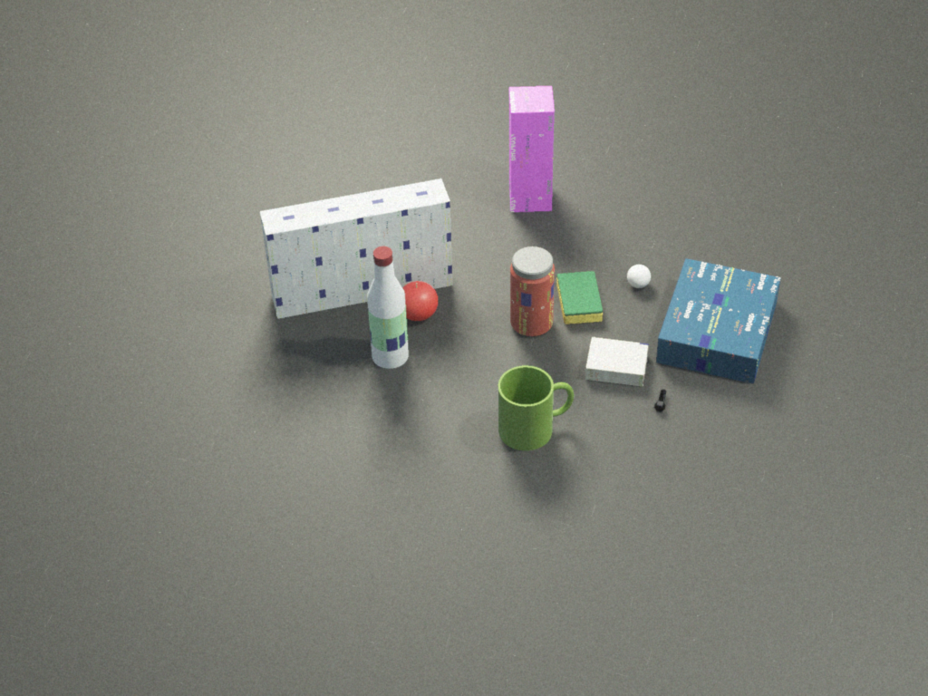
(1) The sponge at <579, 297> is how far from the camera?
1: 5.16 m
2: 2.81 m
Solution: 2
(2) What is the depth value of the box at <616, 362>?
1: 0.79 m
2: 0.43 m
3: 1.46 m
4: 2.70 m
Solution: 4
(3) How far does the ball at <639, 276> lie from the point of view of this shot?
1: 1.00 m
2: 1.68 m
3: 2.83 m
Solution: 3
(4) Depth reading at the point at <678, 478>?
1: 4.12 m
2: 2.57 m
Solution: 2
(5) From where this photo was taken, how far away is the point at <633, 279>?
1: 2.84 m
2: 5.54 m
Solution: 1
